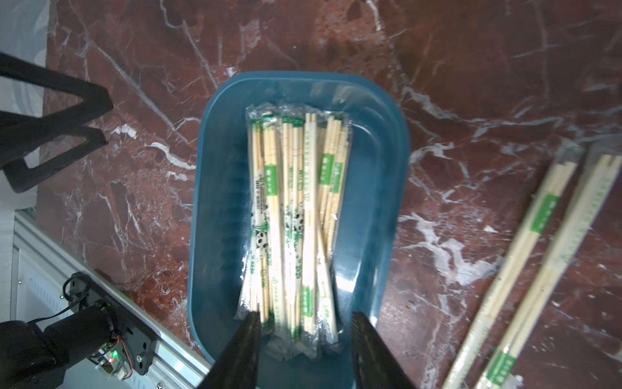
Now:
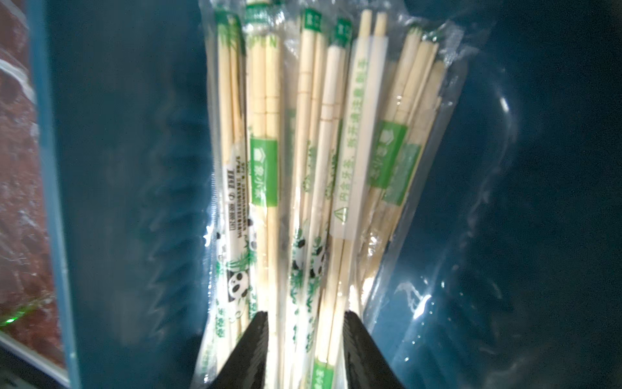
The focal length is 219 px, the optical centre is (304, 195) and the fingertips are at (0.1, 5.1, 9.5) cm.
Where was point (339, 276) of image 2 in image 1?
[309, 230]
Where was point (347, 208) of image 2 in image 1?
[308, 194]
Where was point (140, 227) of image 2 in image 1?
[216, 212]
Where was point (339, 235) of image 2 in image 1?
[307, 208]
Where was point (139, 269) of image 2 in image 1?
[214, 231]
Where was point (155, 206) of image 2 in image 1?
[223, 201]
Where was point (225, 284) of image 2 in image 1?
[254, 239]
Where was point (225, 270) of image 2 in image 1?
[255, 231]
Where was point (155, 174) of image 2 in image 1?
[224, 186]
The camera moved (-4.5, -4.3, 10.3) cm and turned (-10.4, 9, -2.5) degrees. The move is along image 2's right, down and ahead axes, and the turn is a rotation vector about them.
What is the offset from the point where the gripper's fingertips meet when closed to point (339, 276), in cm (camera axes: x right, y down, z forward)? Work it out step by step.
Match in image 1: (309, 230)
Lens distortion: small
With the camera's turn undone = (309, 230) rotated by (10.4, -9, 2.5) degrees = (274, 189)
Shift in y = 189 − 276 = -87 px
Pixels from centre = 189 − 195 = -6 px
Depth = (focal length × move down − pixels from centre × move ahead) / shift = (219 × (-4.3) − (-6) × 10.3) / (-87) = (-941.7 − (-61.8)) / (-87) = -879.9 / (-87) = 10.1 cm
Right of the camera ≈ 1.6 cm
Down from the camera ≈ 3.5 cm
From the fingertips = (right, down, depth) − fingertips = (1.6, 3.5, 10.1) − (0.1, 5.1, 9.5) = (1.5, -1.6, 0.6) cm
Between the fingers? maybe
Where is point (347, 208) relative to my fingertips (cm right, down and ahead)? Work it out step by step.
Match in image 1: (308, 194)
Lens distortion: small
With the camera's turn undone = (308, 194) rotated by (10.4, -9, 2.5) degrees = (274, 153)
Shift in x = 274 − 347 = -73 px
Pixels from centre = 274 − 304 = -30 px
Depth = (focal length × move right − pixels from centre × move ahead) / shift = (219 × (-4.5) − (-30) × 10.3) / (-73) = (-985.5 − (-309)) / (-73) = -676.5 / (-73) = 9.3 cm
Right of the camera = (x − centre x) × depth / focal length = (347 − 304) × 9.3 / 219 = 1.8 cm
Down from the camera = (y − centre y) × depth / focal length = (208 − 195) × 9.3 / 219 = 0.6 cm
From the fingertips = (right, down, depth) − fingertips = (1.8, 0.6, 9.3) − (0.1, 5.1, 9.5) = (1.7, -4.5, -0.2) cm
Between the fingers? no
